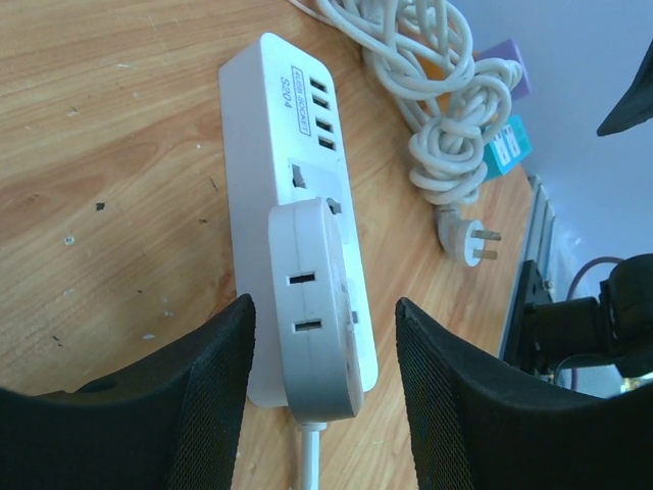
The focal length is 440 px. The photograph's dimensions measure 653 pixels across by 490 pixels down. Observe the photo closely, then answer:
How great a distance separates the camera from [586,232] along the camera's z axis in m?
0.669

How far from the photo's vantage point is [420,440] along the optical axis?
111 mm

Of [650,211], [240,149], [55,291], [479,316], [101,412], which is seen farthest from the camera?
[650,211]

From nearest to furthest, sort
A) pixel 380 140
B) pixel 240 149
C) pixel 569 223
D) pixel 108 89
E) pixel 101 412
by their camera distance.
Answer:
pixel 101 412 → pixel 108 89 → pixel 240 149 → pixel 380 140 → pixel 569 223

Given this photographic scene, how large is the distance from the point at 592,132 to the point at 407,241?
1.465 ft

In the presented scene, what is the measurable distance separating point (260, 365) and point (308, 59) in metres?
0.143

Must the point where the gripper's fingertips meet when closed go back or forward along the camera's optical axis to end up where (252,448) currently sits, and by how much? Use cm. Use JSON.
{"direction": "forward", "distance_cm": 1.9}

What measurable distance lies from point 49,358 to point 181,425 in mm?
73

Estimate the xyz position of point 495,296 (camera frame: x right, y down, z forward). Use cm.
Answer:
(15.4, 4.7, 40.1)

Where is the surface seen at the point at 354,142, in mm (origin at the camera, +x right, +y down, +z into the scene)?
(18, -66, 284)

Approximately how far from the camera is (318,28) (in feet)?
0.944

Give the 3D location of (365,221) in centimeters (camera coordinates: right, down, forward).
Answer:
(2.4, -1.5, 26.9)

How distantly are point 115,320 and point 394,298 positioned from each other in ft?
0.558

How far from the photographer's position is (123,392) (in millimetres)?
70

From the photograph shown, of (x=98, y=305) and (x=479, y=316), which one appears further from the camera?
(x=479, y=316)

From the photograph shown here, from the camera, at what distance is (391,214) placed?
0.295 m

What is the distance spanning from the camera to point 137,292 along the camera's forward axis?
0.493 feet

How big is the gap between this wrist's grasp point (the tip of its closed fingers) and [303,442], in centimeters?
6.9

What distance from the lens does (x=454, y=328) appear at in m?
0.322

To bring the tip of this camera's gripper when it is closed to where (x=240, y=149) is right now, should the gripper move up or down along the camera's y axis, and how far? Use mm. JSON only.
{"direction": "up", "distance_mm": 61}

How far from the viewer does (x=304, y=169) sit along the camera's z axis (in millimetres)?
188

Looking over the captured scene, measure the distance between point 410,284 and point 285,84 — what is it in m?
0.156

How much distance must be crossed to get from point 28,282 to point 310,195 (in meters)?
0.105

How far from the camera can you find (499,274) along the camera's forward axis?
1.395ft

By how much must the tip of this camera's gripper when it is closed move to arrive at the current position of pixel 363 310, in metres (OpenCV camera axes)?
(0.017, 0.009, 0.043)

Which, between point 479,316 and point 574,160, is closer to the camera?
point 479,316

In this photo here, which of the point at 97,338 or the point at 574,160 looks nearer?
the point at 97,338
